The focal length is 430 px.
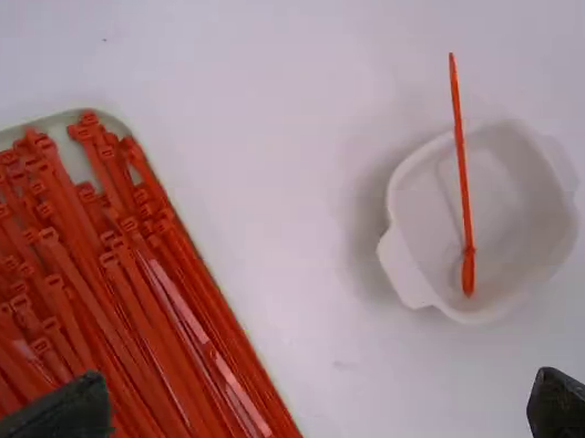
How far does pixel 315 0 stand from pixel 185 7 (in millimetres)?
118

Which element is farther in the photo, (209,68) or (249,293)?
(209,68)

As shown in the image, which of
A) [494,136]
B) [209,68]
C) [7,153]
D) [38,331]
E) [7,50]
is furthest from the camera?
[494,136]

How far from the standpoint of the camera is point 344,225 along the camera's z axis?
0.346 metres

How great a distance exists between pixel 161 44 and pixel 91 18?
49 millimetres

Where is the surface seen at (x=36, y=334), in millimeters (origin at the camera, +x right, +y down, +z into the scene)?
(-145, 66, 249)

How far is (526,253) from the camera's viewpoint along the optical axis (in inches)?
15.34

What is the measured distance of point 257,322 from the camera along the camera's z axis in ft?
0.997

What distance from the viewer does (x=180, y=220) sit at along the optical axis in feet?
0.959

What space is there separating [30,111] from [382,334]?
0.957ft

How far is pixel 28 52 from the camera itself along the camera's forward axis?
30.0 cm

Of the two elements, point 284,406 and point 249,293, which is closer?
point 284,406

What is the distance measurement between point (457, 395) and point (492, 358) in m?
0.050

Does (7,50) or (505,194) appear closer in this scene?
(7,50)

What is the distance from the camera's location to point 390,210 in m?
0.315

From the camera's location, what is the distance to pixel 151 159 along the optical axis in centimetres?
30.8

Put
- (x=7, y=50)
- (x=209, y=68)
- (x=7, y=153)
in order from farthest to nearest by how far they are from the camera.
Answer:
(x=209, y=68) → (x=7, y=50) → (x=7, y=153)

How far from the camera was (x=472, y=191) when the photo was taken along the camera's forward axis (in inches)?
15.62

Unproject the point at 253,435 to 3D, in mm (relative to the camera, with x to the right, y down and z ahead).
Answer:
(-25, 140, 274)

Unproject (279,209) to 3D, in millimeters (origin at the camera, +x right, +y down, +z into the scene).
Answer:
(-9, -7, 331)

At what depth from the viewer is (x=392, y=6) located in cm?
42.5

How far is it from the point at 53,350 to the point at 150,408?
65mm

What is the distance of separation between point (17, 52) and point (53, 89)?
3.2 centimetres
